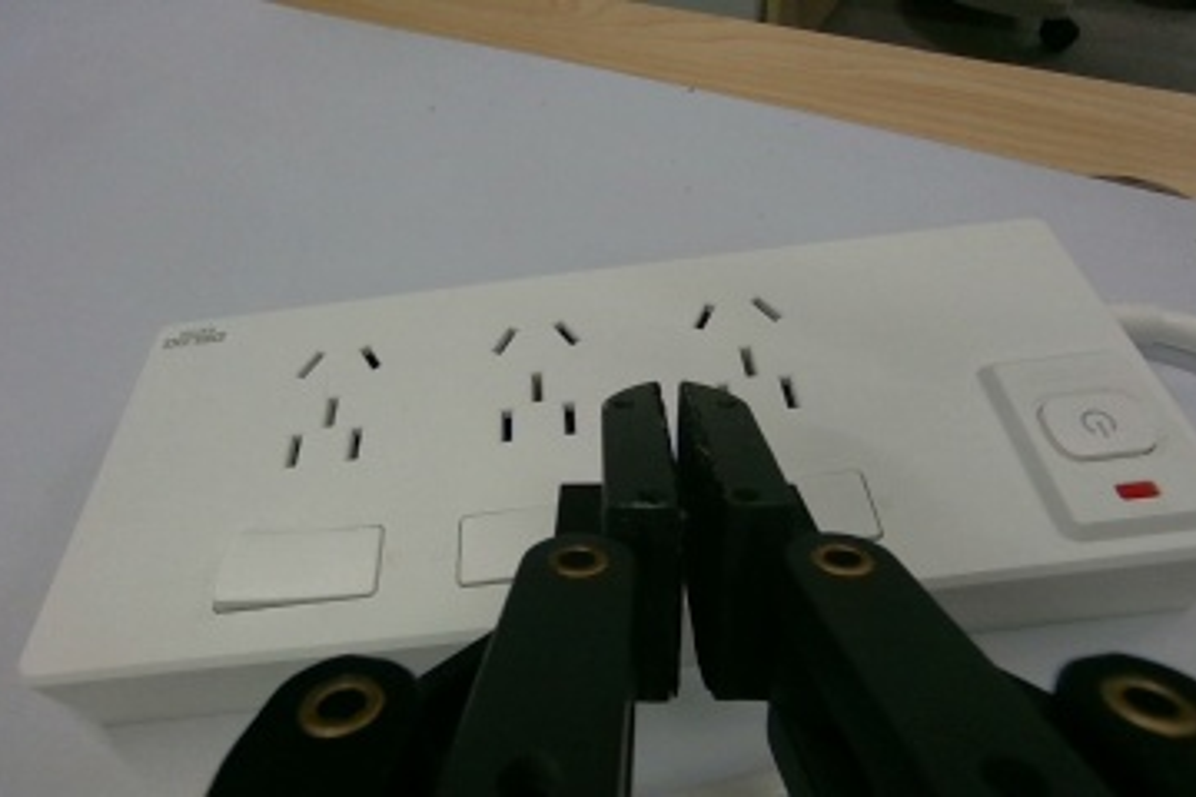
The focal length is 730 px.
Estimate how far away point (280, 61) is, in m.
0.309
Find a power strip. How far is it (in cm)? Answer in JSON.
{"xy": [569, 373], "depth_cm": 15.2}
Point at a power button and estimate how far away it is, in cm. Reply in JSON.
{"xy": [1097, 426], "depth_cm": 12.9}
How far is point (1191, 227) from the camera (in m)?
0.195
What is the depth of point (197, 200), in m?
0.249
